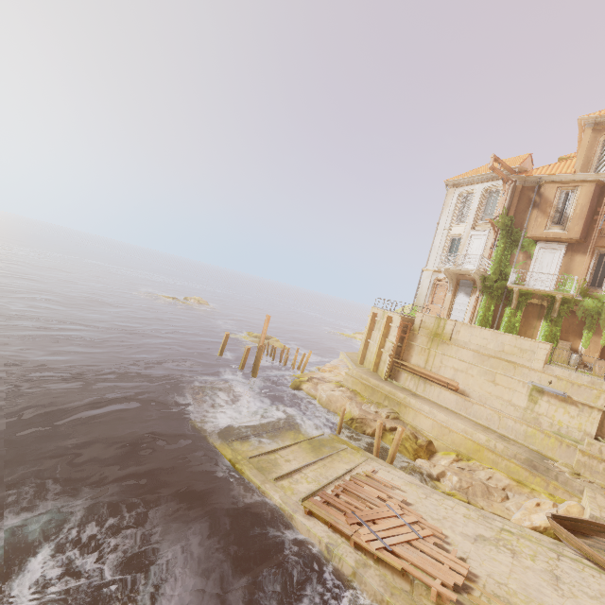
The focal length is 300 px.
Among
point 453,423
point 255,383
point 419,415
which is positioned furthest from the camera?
point 255,383

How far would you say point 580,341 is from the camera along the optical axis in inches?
780

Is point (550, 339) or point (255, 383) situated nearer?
point (550, 339)

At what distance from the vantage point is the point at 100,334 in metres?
28.5

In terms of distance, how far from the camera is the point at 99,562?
8.45 meters

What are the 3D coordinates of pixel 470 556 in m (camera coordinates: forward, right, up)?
(9.94, 5.51, -8.34)

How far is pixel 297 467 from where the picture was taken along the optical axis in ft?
45.3

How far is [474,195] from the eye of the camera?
2608cm

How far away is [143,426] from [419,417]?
631 inches

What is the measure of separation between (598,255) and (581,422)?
39.1ft

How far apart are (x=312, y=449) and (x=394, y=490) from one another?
4.38m

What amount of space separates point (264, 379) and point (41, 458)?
56.5 feet

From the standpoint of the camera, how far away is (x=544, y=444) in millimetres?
15719

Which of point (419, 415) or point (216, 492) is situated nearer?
point (216, 492)

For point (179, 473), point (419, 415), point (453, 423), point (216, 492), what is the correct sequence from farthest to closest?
point (419, 415) > point (453, 423) > point (179, 473) > point (216, 492)

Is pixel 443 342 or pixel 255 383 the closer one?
pixel 443 342

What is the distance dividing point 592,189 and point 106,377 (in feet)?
113

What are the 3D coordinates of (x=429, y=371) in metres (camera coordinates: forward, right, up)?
(21.09, 8.87, -4.78)

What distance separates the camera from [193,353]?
3008cm

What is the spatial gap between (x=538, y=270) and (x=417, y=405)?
43.3 ft

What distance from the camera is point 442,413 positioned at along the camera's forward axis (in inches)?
722

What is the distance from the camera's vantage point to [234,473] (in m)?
13.0

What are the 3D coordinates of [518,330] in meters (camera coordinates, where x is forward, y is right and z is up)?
(21.81, 15.58, -2.01)
